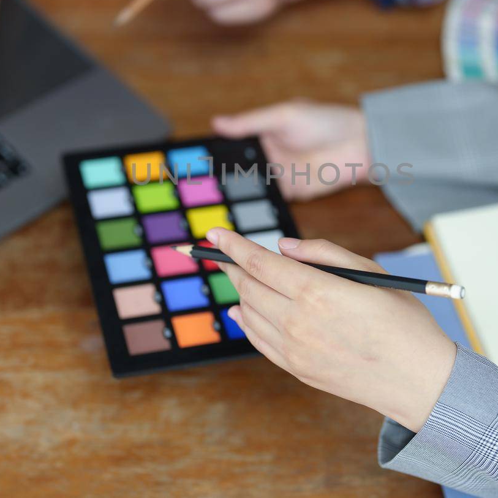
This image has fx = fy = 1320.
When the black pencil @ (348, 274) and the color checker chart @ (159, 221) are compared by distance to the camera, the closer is the black pencil.
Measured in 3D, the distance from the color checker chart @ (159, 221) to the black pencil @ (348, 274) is 21 cm.
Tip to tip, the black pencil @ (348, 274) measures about 17 cm.
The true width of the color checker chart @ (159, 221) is 14 cm.
